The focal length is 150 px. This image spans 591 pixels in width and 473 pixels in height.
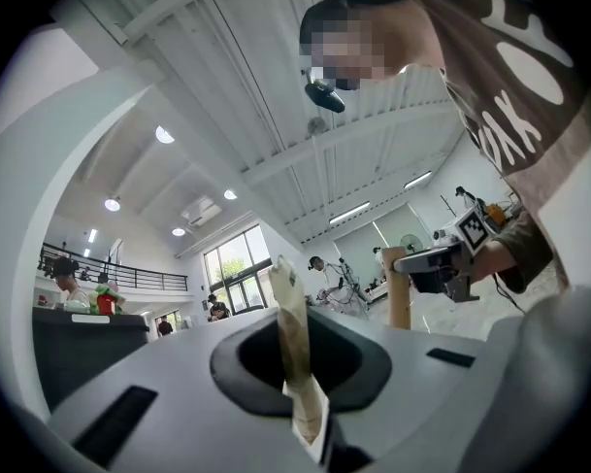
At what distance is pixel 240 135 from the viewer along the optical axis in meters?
1.374

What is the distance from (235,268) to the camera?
5.966 m

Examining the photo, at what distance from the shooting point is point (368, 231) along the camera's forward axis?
5.073m

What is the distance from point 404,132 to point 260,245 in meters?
5.793

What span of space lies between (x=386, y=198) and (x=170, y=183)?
8.027 metres

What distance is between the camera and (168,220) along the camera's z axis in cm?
544.6

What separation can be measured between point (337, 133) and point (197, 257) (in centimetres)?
758.7

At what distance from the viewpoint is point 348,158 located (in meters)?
2.339

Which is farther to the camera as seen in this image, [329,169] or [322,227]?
[322,227]

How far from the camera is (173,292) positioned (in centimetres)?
496.9

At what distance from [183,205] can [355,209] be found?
6509 mm

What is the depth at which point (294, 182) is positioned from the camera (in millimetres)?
2384

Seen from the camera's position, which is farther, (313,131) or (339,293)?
(339,293)

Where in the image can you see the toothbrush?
[295,343]

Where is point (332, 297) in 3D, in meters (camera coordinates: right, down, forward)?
(0.588, 0.976, 2.204)

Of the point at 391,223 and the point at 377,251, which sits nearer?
the point at 377,251

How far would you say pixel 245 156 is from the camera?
1.637m

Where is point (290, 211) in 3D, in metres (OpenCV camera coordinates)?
(-0.105, -0.552, 3.163)
